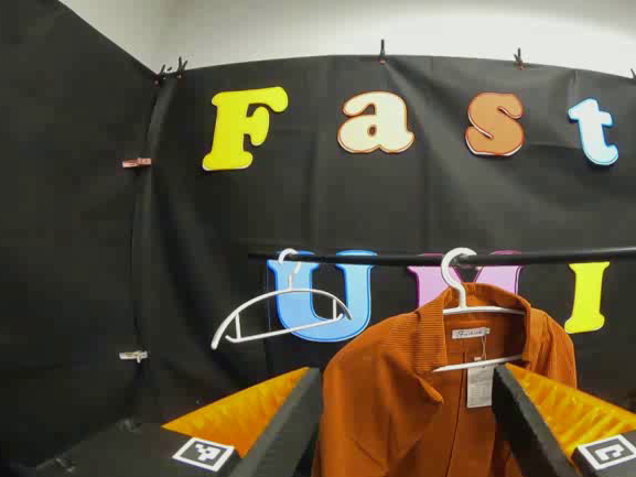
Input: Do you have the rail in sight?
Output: Yep.
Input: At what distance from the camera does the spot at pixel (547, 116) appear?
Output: Along the camera's viewing axis, the spot at pixel (547, 116) is 93.7 centimeters out.
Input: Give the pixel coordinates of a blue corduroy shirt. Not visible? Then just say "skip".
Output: skip
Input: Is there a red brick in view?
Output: Nope.
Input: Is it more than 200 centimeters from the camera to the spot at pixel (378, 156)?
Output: Nope.
